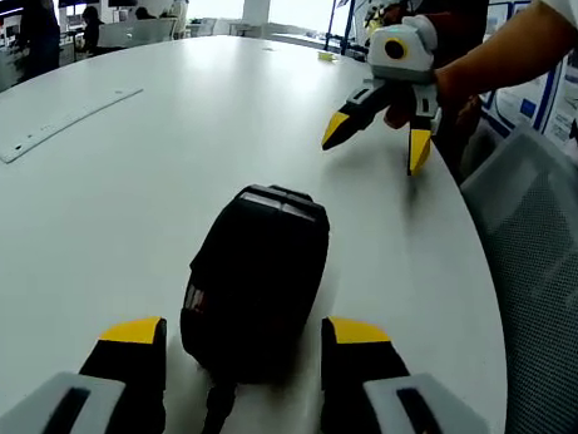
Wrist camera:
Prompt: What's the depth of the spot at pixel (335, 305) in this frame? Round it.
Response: Looking through the camera, the spot at pixel (335, 305) is about 17cm away.

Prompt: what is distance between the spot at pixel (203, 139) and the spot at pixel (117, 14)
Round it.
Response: Taking depth into account, the spot at pixel (203, 139) and the spot at pixel (117, 14) are 413cm apart.

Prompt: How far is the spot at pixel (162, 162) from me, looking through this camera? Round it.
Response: The spot at pixel (162, 162) sits 24cm from the camera.

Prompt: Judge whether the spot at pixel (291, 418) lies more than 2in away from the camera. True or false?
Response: true

